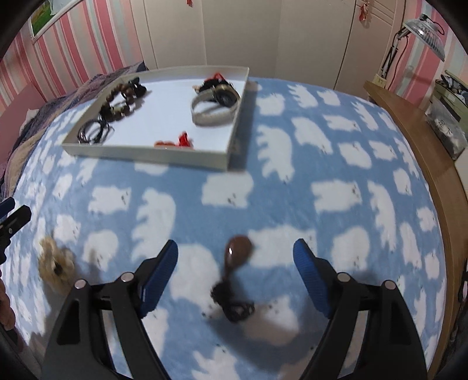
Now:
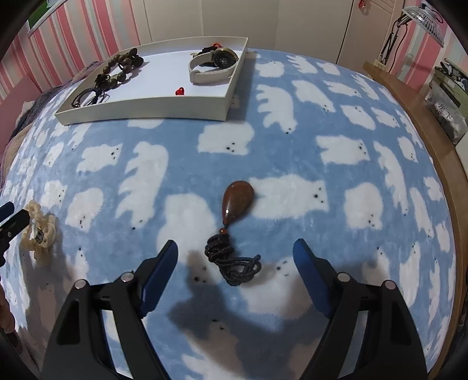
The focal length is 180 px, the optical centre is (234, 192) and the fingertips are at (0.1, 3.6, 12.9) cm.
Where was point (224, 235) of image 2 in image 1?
[225, 282]
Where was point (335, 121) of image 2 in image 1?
[332, 164]
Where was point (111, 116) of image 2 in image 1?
[118, 155]
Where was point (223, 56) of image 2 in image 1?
[225, 94]
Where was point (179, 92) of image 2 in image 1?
[182, 140]
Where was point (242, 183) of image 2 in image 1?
[241, 236]
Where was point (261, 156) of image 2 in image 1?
[259, 208]
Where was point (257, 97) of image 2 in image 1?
[257, 141]
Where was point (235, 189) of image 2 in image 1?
[235, 243]
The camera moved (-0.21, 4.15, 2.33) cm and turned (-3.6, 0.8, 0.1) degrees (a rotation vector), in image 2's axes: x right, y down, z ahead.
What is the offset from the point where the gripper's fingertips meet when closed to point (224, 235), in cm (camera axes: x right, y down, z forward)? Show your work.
Match in image 1: (225, 282)
Lens distortion: too large to triangulate
Depth by eye ≈ 13.5 cm
Right of the camera = (x − centre x) × depth ÷ focal length = (224 − 234) × 13.5 ÷ 180 = -0.8 cm
Down from the camera = (y − centre y) × depth ÷ focal length = (235 − 192) × 13.5 ÷ 180 = 3.2 cm
From the fingertips = (right, down, depth) − fingertips = (-0.8, 3.2, 13.5) − (0.1, 3.6, 12.9) = (-0.9, -0.4, 0.6) cm
Between the fingers? maybe
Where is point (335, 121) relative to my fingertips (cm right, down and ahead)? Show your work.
Match in image 1: (332, 164)
Lens distortion: too large to triangulate
Depth by eye ≈ 20.2 cm
Right of the camera ≈ 13.7 cm
Down from the camera ≈ -9.5 cm
From the fingertips = (right, down, depth) − fingertips = (13.7, -9.5, 20.2) − (0.1, 3.6, 12.9) = (13.6, -13.1, 7.3) cm
Between the fingers? no
